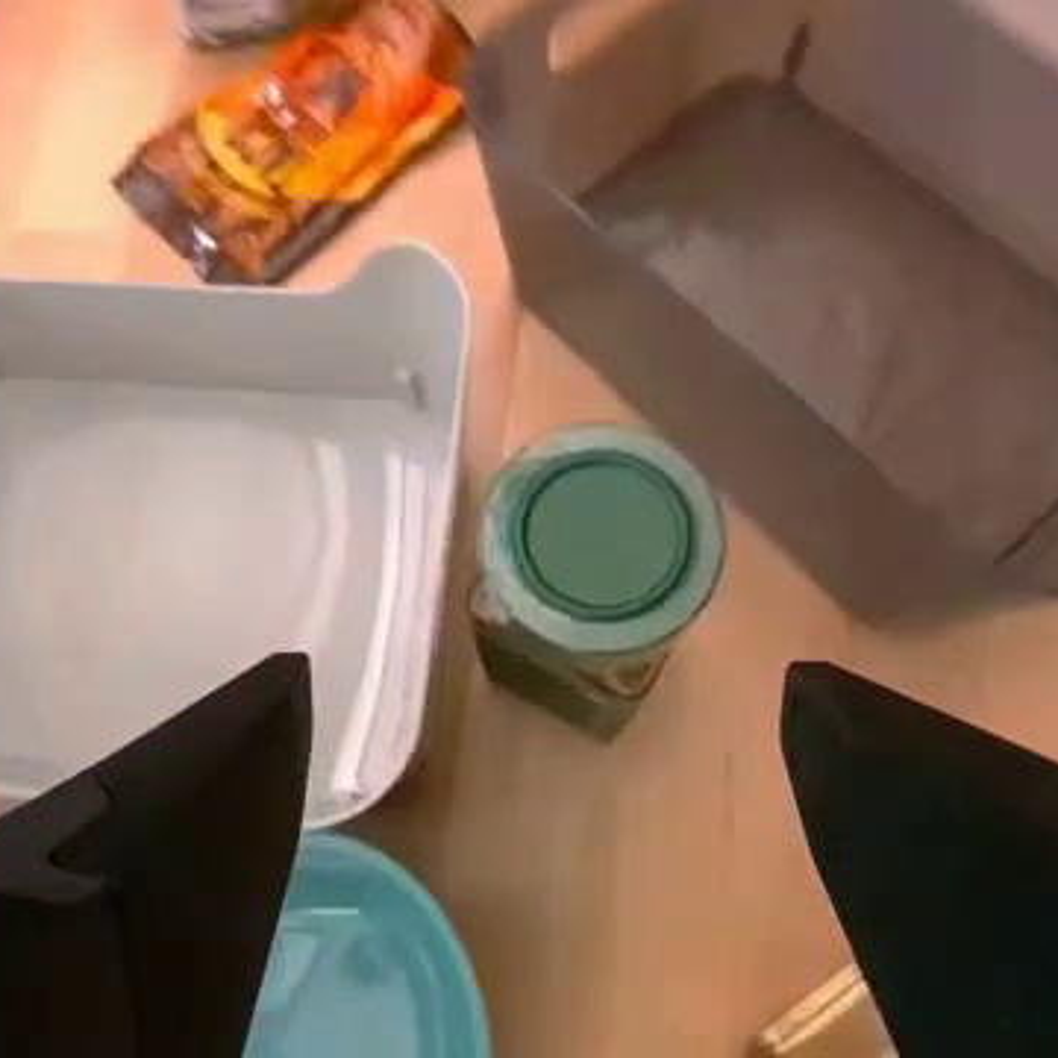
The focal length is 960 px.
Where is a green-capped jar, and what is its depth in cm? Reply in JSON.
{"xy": [601, 518], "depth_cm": 17.7}
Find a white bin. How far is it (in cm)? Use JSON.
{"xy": [22, 498], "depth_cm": 30.5}
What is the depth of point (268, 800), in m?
0.09
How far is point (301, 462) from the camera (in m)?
0.30
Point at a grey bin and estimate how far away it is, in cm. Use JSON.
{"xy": [974, 310], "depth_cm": 29.4}
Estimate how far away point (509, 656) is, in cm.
22.9
